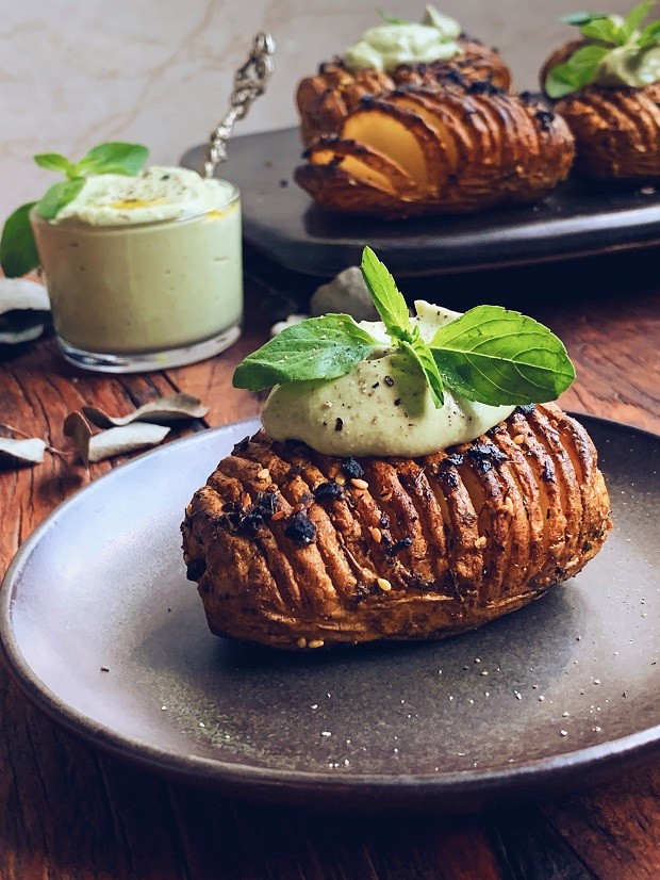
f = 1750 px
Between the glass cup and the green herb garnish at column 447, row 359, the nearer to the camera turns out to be the green herb garnish.
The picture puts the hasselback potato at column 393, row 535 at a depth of forty-three centimetres.
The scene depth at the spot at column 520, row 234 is sixty-two centimetres.
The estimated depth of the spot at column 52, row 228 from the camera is fifty-eight centimetres.
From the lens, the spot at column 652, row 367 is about fifty-nine centimetres away.
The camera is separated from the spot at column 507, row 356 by forty-three centimetres.
